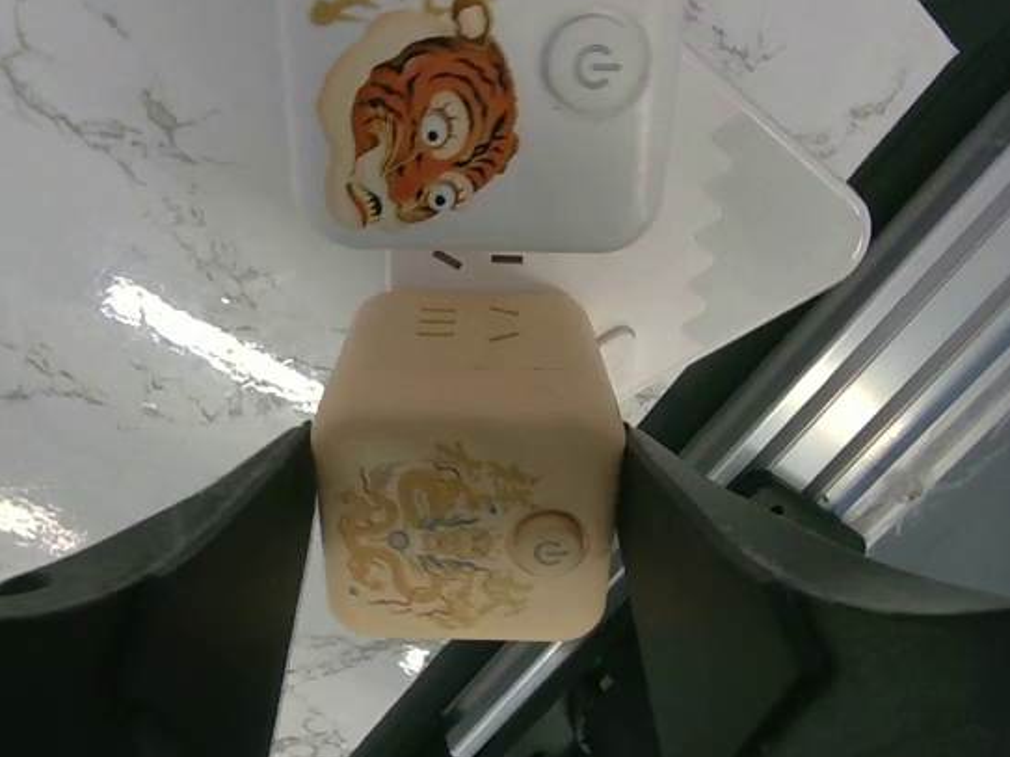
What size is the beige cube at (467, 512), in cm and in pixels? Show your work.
Physical span ~ 7.7 cm
Endpoints: (466, 636), (470, 292)
Span in pixels = sqrt((470 - 466)**2 + (636 - 292)**2) = 344 px
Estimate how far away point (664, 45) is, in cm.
10.7
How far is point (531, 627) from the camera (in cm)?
14.5
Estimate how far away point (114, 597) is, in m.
0.068
